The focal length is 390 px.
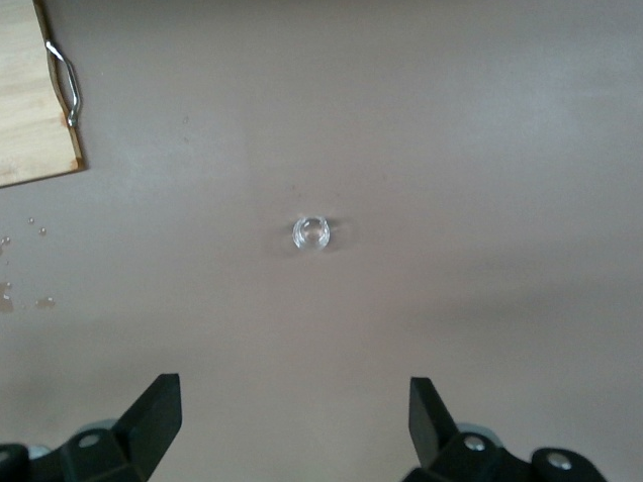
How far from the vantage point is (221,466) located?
631 mm

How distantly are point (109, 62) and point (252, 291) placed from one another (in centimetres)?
38.4

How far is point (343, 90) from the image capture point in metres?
0.549

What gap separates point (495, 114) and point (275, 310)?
1.403ft

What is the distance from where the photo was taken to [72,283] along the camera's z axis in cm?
59.5

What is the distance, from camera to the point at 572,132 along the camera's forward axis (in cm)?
55.0

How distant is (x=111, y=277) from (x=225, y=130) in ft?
0.925

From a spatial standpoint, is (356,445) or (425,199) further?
(356,445)

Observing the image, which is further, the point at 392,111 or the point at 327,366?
the point at 327,366

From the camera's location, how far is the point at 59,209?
0.579 meters

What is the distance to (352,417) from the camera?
615 mm

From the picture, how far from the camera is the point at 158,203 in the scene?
0.576m

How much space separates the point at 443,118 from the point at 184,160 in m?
0.375

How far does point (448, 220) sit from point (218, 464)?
1.744ft

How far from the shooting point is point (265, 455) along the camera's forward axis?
0.627 meters

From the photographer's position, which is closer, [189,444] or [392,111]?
[392,111]

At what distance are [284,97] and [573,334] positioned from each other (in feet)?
1.835

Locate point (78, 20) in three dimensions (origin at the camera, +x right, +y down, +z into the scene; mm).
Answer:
(-338, -307, 544)

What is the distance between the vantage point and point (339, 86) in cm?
54.8

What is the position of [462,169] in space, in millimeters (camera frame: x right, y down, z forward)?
(203, -103, 560)

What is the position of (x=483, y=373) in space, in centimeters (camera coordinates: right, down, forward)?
(25.2, 20.5, 60.1)
